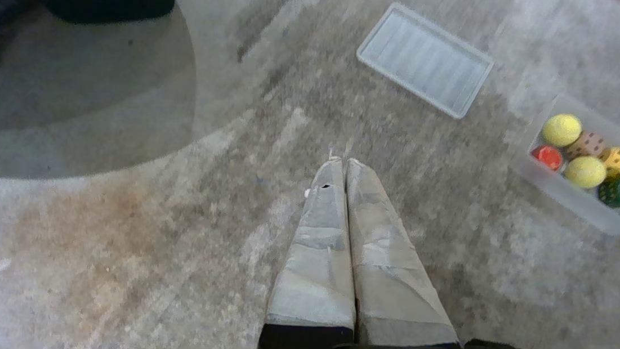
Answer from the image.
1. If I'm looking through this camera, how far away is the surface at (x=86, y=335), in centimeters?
59 cm
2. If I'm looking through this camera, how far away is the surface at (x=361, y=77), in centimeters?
80 cm
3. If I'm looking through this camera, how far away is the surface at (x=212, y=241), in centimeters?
66 cm
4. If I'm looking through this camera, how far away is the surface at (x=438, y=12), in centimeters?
88 cm
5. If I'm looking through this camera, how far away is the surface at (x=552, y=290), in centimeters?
69 cm
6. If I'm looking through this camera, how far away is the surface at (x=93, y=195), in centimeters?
67 cm
